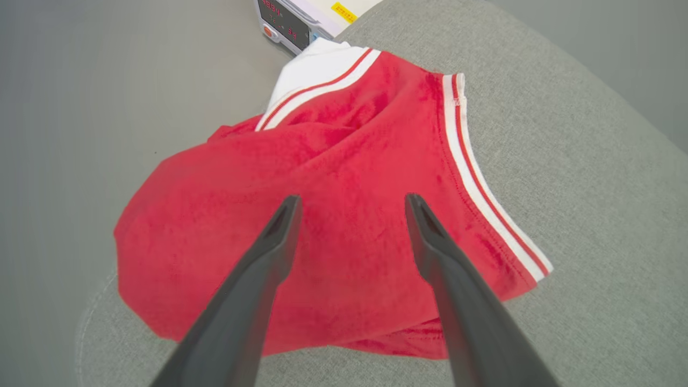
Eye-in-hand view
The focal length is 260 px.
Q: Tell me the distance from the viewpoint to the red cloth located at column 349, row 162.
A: 0.165 metres.
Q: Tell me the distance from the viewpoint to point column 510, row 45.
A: 0.255 metres.
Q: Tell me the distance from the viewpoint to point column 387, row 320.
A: 0.148 metres.
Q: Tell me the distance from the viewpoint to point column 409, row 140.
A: 0.181 metres.
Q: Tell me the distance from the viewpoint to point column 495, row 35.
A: 0.260 metres.
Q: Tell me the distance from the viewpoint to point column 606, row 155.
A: 0.219 metres.
